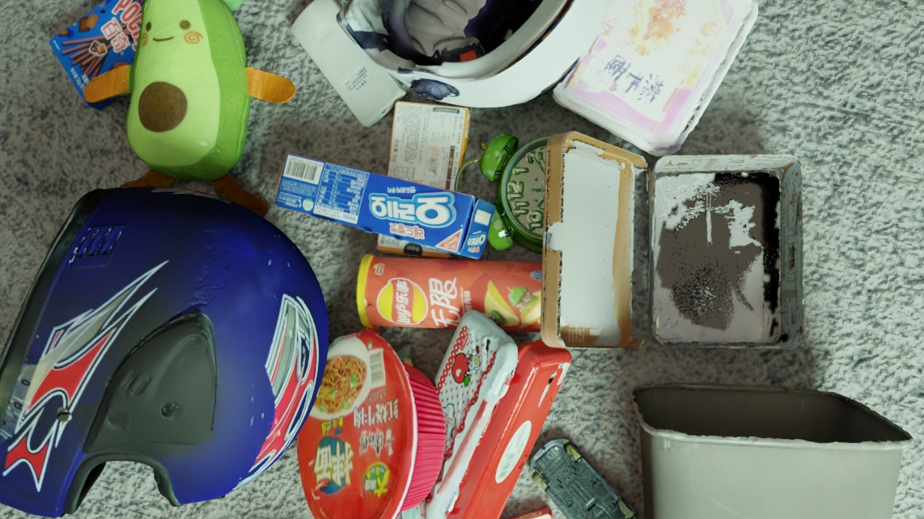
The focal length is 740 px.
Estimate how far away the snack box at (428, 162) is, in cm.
74.6
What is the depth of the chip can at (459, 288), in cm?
71.4
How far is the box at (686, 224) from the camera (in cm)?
66.4
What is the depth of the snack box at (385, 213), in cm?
70.3
